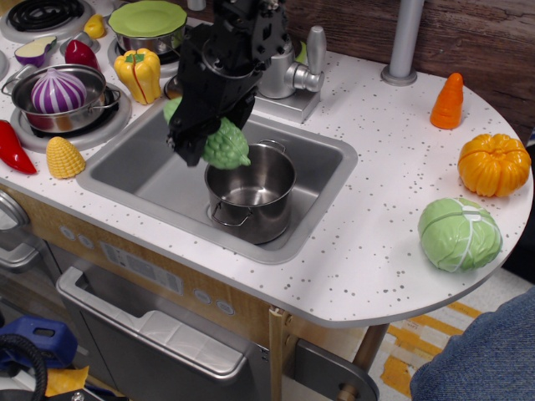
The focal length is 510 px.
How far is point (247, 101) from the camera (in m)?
0.438
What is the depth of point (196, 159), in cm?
43.6
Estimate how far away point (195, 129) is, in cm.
40.7
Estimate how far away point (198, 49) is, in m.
0.372
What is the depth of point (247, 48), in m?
0.348
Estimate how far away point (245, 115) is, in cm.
45.2
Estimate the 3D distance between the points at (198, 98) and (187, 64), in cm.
2.9
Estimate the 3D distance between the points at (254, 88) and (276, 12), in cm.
13.3
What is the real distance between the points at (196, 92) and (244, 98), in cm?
5.1
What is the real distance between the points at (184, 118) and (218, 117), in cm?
4.5
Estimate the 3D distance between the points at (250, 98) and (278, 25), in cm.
11.0
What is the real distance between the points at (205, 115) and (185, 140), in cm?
2.7
